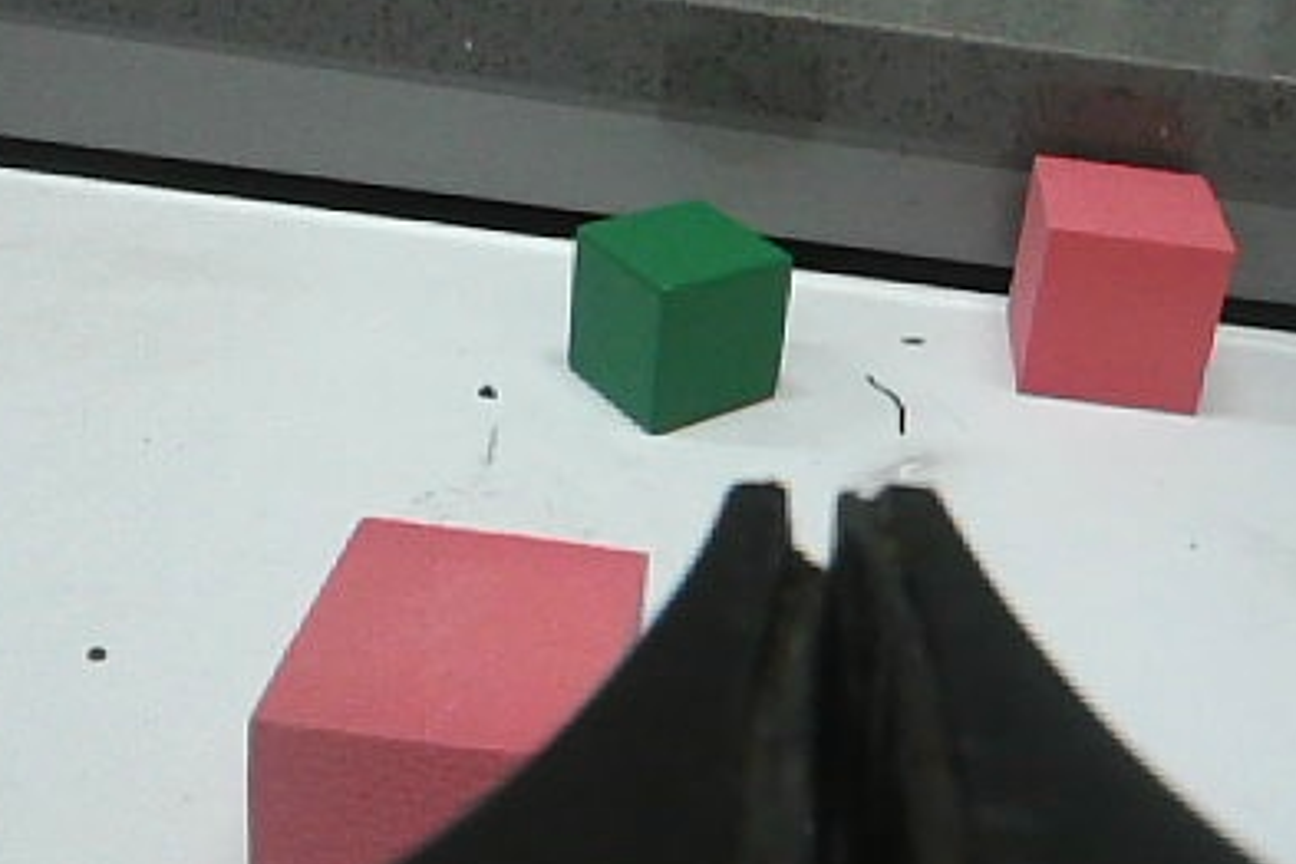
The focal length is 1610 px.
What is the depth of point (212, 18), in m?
0.561
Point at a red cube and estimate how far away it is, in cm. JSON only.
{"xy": [1129, 248], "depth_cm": 50.0}
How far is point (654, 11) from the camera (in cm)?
55.2
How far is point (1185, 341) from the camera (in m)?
0.513
